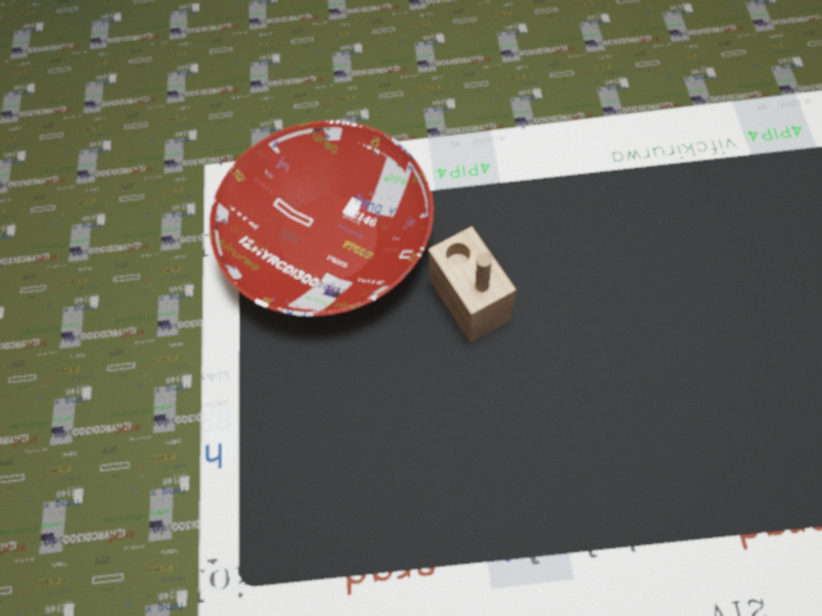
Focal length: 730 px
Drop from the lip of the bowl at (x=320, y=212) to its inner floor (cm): 4.1cm
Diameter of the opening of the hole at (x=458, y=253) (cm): 1.9cm
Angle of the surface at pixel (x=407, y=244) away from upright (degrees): 48 degrees
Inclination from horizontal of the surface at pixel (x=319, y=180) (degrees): 35 degrees
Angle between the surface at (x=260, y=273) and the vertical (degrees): 51 degrees
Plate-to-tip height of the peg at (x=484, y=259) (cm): 4.1cm
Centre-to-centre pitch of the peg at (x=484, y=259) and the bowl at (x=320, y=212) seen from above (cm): 14.3cm
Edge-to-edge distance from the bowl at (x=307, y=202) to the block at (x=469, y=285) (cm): 0.6cm
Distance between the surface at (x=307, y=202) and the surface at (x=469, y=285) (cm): 17.9cm
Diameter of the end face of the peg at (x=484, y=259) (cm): 1.1cm
